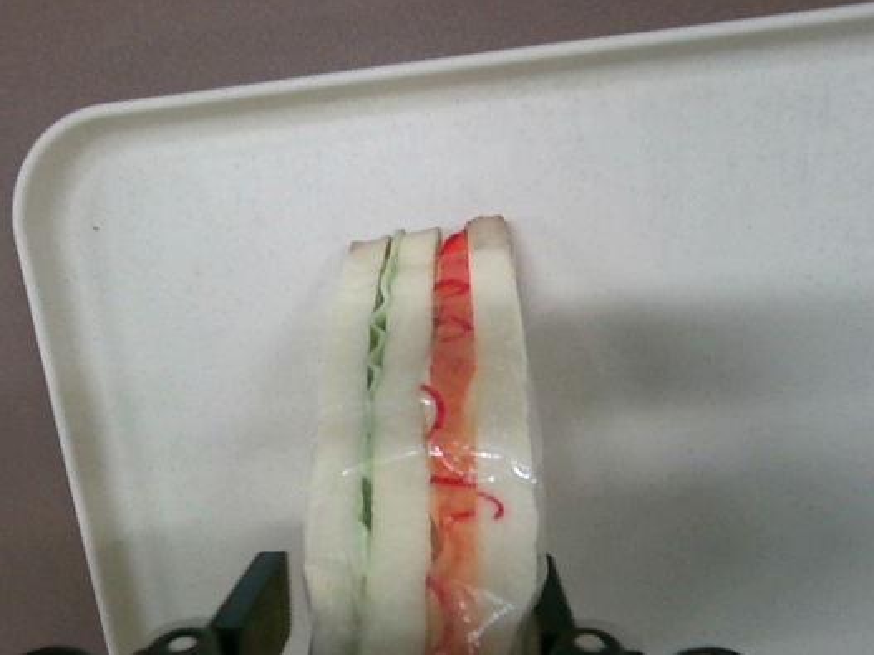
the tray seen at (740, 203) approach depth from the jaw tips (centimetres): 3.5
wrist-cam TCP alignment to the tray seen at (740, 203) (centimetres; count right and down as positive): [9.3, -9.6]
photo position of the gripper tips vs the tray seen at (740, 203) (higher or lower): lower
